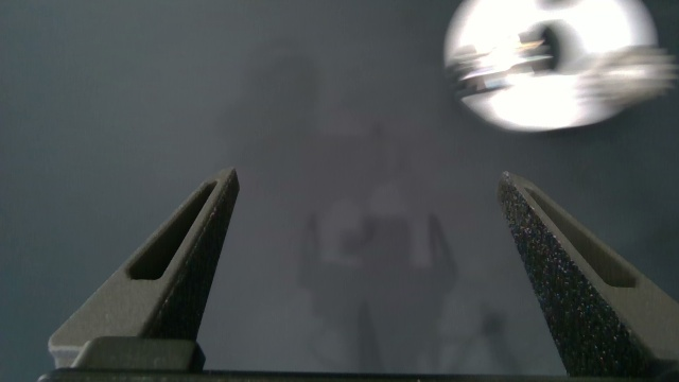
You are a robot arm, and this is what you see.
the disc at (546, 58) → point (35, 270) length	51 cm
point (324, 344) → point (436, 353) length	10 cm
point (170, 30) → point (155, 237) length	32 cm
point (232, 35) → point (375, 184) length	20 cm
larger camera distance point (155, 237) or point (436, 353)	point (436, 353)
